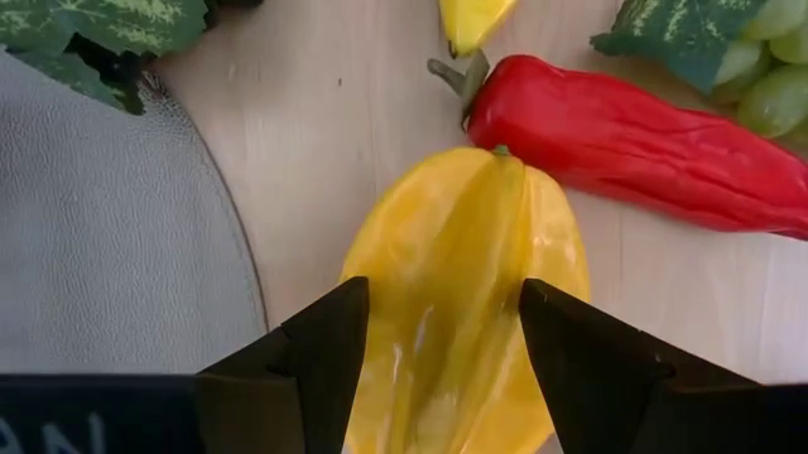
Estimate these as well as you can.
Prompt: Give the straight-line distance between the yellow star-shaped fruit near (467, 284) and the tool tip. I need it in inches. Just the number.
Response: 0.3

